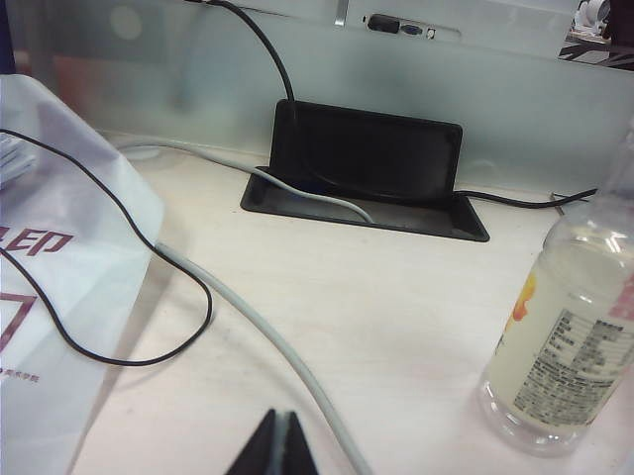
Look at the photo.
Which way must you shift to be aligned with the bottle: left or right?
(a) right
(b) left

a

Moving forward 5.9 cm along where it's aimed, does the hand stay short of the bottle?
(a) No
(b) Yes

b

